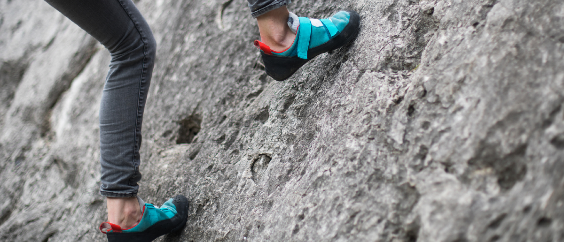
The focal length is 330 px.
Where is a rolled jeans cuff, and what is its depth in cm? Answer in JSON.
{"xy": [118, 194], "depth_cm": 77.0}
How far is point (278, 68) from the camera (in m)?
0.783
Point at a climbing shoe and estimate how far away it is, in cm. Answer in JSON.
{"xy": [308, 42], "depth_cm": 75.7}
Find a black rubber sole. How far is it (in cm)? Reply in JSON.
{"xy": [296, 62], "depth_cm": 77.8}
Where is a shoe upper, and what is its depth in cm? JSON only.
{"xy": [309, 33], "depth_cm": 75.2}
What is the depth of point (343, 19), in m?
0.797
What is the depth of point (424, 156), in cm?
58.2
